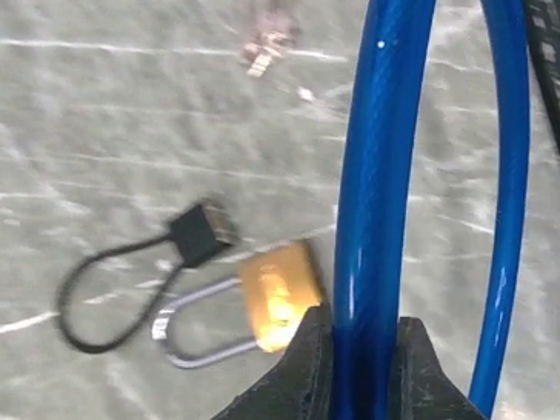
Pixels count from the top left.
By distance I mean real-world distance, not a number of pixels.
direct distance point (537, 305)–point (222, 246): 19.1 cm
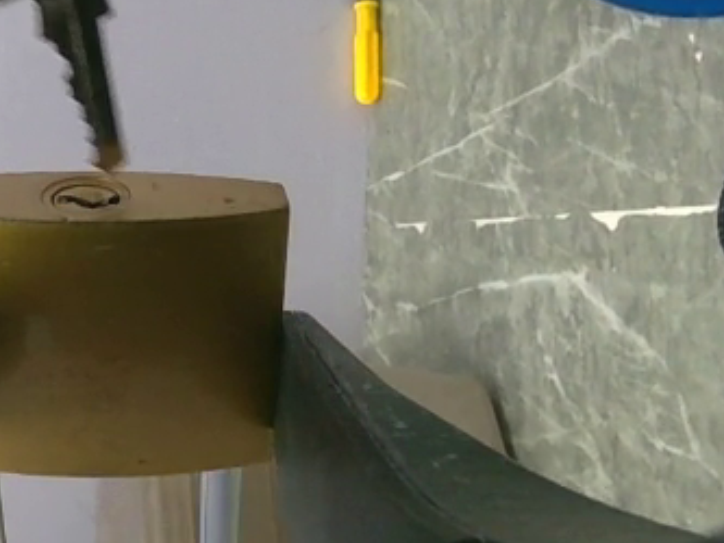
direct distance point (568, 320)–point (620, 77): 13.0 cm
